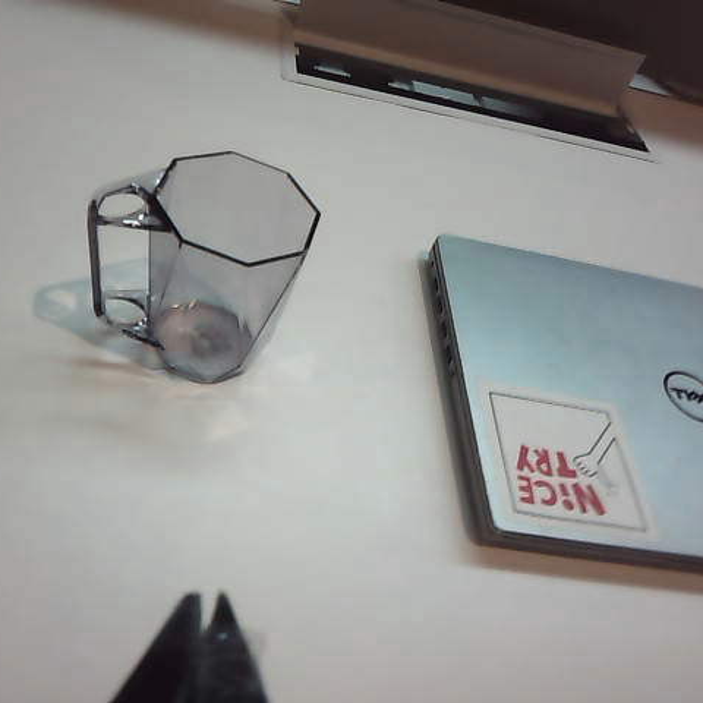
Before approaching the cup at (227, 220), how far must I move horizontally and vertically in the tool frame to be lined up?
left: 1.7 cm, down: 3.0 cm

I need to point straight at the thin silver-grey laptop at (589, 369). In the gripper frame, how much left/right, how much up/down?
right: 20.7 cm, down: 13.4 cm

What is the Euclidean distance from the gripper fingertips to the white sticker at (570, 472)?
32.3 cm

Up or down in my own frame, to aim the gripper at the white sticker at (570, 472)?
down

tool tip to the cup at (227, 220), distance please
28.1 cm

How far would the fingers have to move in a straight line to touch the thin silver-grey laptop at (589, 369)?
38.9 cm

